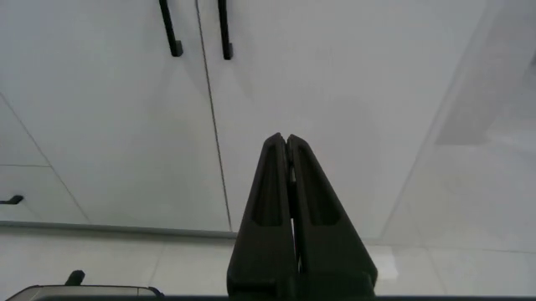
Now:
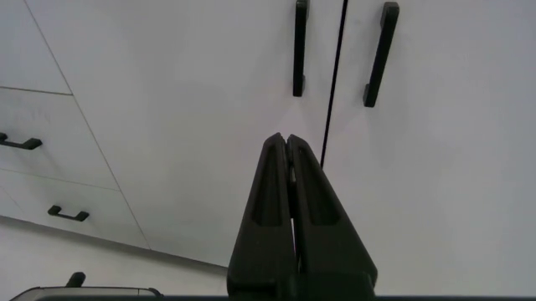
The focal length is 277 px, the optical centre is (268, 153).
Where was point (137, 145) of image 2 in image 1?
[58, 118]
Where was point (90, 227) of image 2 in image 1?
[27, 210]
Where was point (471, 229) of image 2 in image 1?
[328, 152]
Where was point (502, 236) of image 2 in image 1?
[348, 154]
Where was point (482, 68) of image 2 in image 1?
[290, 24]
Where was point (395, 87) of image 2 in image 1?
[241, 44]
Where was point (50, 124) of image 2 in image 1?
out of view
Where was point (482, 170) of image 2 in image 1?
[318, 102]
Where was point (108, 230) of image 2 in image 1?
[46, 211]
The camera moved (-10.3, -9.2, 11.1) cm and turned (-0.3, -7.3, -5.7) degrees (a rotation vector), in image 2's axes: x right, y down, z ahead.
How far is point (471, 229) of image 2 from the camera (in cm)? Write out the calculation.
Same point in image 1: (328, 152)
Lens distortion: small
Corrected for the turn = (328, 152) rotated by (0.3, 7.3, 5.7) degrees = (366, 158)
Parallax in x = 366 - 471 = -105 px
Pixels from centre = 366 - 268 = 98 px
Depth = (focal length * move right - pixels from centre * move ahead) / parallax = (277 * (-10.3) - 98 * 11.1) / (-105) = (-2853.1 - 1087.8) / (-105) = -3940.9 / (-105) = 37.5 cm
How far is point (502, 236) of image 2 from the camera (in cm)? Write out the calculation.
Same point in image 1: (348, 154)
Lens distortion: small
Corrected for the turn = (348, 154) rotated by (0.3, 7.3, 5.7) degrees = (387, 163)
Parallax in x = 387 - 502 = -115 px
Pixels from centre = 387 - 268 = 119 px
Depth = (focal length * move right - pixels from centre * move ahead) / parallax = (277 * (-10.3) - 119 * 11.1) / (-115) = (-2853.1 - 1320.9) / (-115) = -4174 / (-115) = 36.3 cm
